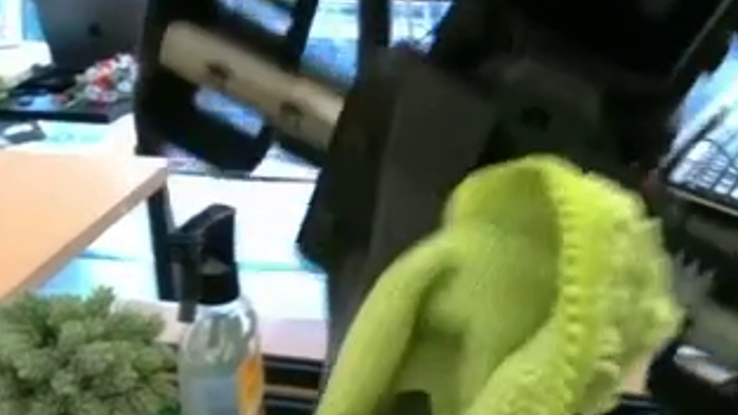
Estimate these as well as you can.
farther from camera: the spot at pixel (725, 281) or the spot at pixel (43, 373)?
spot at pixel (43, 373)
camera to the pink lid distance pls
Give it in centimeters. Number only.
Not in the image
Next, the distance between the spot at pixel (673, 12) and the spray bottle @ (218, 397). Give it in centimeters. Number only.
38.6
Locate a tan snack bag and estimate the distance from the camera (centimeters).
No tan snack bag visible
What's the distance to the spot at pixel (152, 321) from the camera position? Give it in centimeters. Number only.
54.9
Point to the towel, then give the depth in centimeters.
(529, 359), 9.0 cm
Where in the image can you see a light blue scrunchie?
Not found
